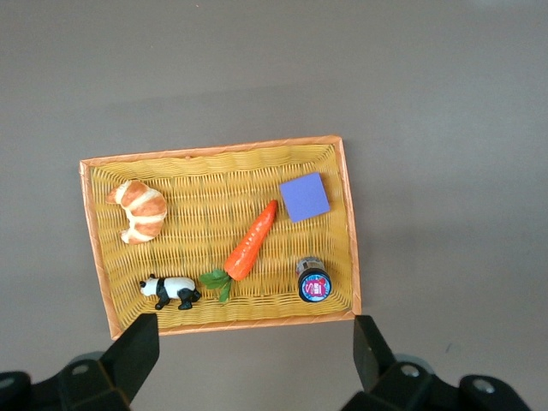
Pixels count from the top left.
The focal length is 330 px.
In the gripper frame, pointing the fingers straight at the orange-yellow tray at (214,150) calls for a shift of 8.2 cm to the left and 12.0 cm up.
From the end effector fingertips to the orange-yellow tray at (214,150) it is 36.5 cm.
